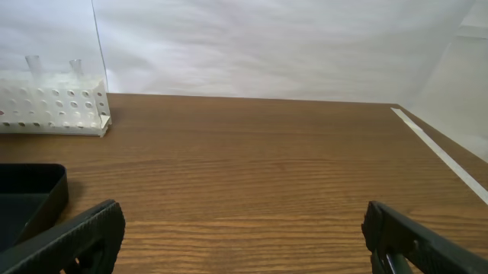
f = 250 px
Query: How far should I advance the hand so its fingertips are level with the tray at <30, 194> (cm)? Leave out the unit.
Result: 16.4
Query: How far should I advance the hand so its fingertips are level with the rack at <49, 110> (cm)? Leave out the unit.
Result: 30.2
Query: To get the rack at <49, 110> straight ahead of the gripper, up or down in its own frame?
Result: down
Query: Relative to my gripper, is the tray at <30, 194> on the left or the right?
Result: left
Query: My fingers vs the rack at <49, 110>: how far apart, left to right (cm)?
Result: 32.3 to the left
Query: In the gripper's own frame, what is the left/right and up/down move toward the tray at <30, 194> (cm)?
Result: 27.1 to the left / 13.6 down
